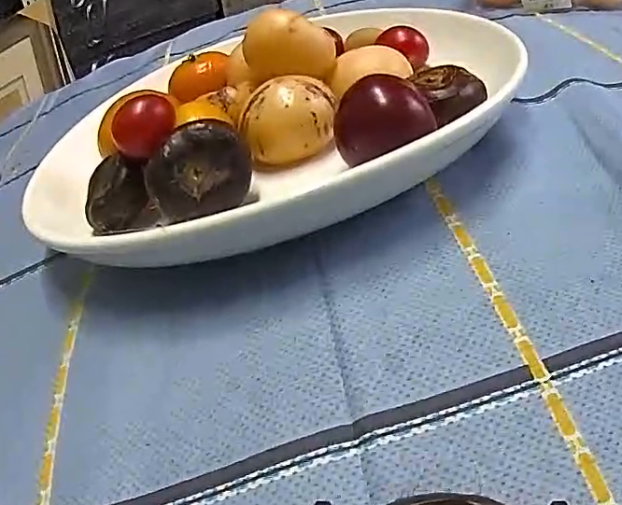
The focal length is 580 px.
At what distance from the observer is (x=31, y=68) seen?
1.188 m

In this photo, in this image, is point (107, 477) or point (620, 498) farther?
point (107, 477)

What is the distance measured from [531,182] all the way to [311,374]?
12.0 centimetres

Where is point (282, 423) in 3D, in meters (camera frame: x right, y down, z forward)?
(-0.009, 0.048, 0.158)

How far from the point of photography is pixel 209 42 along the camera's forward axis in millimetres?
553

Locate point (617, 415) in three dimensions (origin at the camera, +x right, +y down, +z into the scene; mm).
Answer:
(79, 41, 129)

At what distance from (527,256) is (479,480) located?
0.283ft

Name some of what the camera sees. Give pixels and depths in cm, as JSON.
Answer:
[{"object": "white oval dish", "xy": [291, 203], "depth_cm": 17.9}]

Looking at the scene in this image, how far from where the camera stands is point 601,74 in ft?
0.972

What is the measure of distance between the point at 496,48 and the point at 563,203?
113 millimetres

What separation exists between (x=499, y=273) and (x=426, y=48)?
0.178 metres

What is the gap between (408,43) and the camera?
1.002 ft

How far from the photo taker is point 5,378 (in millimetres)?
218

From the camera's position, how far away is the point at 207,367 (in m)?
0.184

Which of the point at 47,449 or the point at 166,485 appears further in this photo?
the point at 47,449

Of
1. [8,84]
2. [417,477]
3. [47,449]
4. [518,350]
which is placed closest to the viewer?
[417,477]

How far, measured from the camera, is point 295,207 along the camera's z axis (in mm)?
181

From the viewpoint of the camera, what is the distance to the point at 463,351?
0.160m
